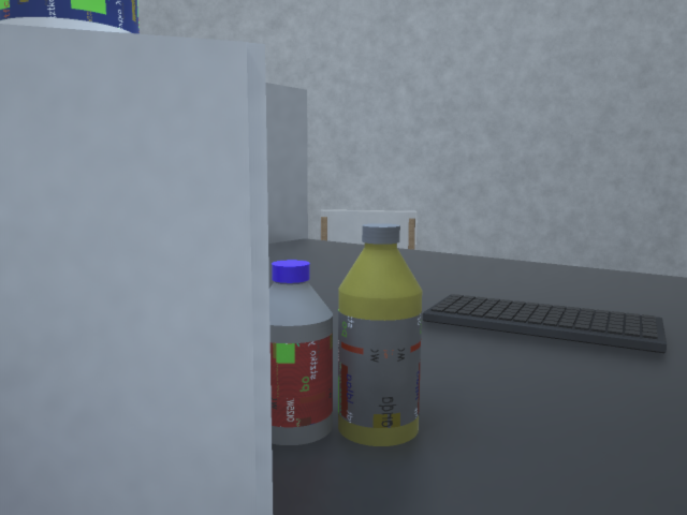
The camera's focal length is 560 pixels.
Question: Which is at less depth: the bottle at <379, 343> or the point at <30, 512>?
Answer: The point at <30, 512>

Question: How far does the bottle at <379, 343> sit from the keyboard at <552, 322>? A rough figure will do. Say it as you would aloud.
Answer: Three hundred ninety-three millimetres

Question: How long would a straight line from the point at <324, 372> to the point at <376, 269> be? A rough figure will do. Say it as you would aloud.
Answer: Ninety-two millimetres

